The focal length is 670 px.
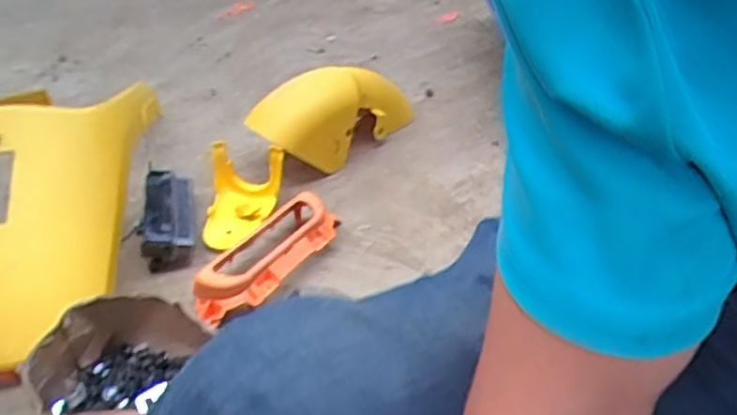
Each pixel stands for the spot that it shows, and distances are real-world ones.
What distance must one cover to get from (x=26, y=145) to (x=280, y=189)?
14.69 inches

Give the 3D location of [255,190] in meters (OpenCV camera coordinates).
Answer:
(-0.185, -0.028, 1.095)

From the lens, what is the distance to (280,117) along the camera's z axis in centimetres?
115.1

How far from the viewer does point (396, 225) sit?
101.5 centimetres

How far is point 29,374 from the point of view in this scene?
2.341ft

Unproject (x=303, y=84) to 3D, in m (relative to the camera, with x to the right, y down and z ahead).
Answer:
(-0.111, -0.209, 1.138)

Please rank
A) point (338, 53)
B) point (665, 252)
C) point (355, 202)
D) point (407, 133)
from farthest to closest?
point (338, 53), point (407, 133), point (355, 202), point (665, 252)

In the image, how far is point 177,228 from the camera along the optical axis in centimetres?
101.6

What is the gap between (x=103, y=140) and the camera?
1124 millimetres

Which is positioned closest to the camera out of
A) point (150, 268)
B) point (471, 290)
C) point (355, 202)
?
point (471, 290)

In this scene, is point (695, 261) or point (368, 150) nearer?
point (695, 261)

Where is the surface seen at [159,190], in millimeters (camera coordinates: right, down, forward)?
(-324, -27, 1039)

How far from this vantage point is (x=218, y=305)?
861 mm

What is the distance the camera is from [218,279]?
860 mm

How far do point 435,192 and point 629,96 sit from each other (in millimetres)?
888

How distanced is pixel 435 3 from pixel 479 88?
57.7 cm

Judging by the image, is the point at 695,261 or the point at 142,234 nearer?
the point at 695,261

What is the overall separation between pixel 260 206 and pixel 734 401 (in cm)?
79.4

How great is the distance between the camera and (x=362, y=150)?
3.845 feet

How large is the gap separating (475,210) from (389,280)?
0.189m

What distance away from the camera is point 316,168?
111.7 cm

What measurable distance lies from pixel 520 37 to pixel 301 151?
0.876 m

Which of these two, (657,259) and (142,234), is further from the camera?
(142,234)
